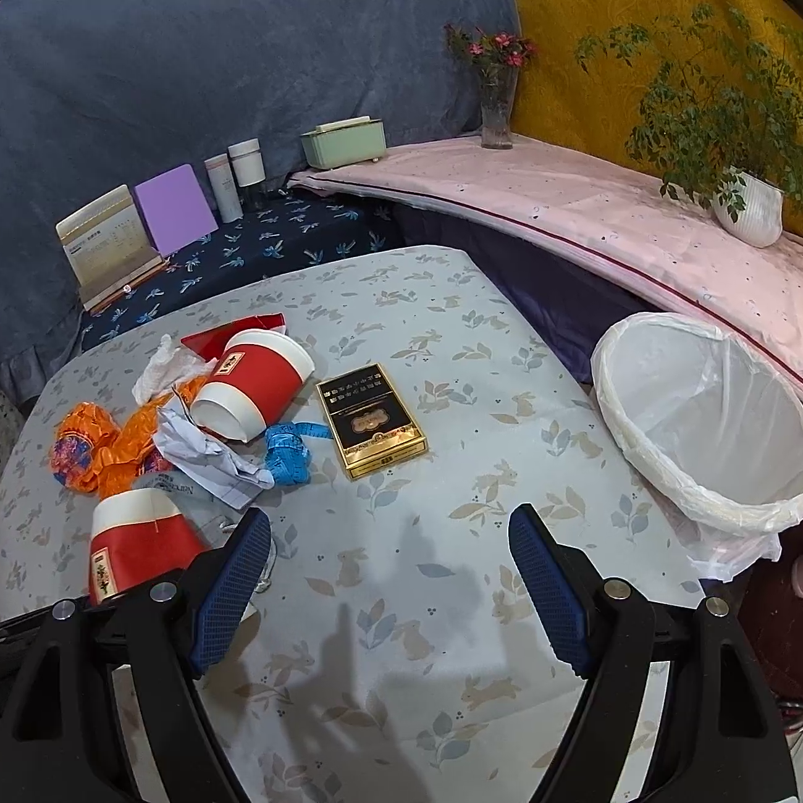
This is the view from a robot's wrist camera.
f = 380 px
Q: If the picture were reflected across its vertical centre line, is the calendar then to the right or left of the blue tape measure?
A: right
Q: With x set to the blue tape measure's center column, would img[:, :x] contain the calendar's center?
A: yes
Q: Sliding the white bin at column 703, row 427 straight sideways out of the frame, which way is the longer trip, left or right?
A: left
Q: Scanning this photo from top to bottom, which do you reach first, the calendar or the blue tape measure?
A: the calendar
